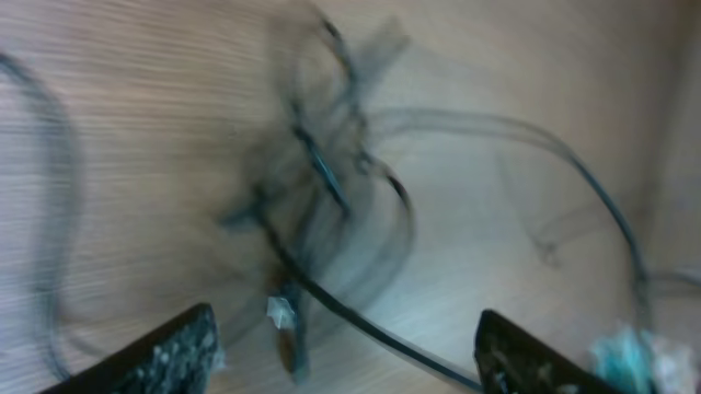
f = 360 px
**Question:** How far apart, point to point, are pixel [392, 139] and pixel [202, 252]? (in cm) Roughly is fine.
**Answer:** I'd say 14 cm.

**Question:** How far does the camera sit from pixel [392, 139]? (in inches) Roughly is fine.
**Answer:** That's 9 in.

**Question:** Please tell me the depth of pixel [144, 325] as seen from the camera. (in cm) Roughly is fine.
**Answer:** Approximately 16 cm.

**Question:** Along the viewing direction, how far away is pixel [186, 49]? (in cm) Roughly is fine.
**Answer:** Close to 15 cm.

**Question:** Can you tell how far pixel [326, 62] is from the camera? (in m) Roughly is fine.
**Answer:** 0.19 m from the camera.

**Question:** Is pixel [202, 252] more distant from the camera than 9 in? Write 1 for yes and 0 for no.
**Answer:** 0

